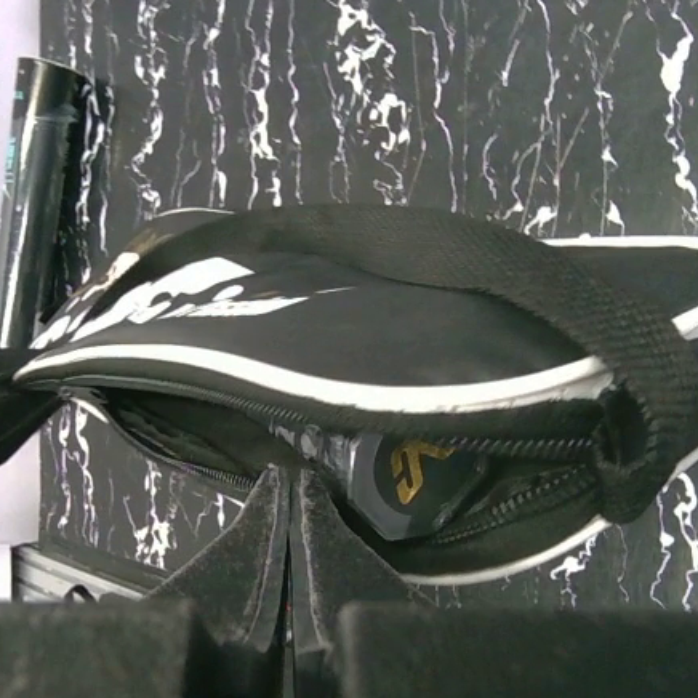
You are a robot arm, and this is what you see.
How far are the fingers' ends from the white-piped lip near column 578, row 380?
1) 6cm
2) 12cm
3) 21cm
1
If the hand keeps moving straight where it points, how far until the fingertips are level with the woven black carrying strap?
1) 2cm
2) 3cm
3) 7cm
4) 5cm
4
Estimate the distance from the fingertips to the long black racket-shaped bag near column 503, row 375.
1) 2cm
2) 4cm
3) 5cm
3
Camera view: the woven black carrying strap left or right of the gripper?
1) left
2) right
2
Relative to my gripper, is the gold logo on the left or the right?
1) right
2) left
1
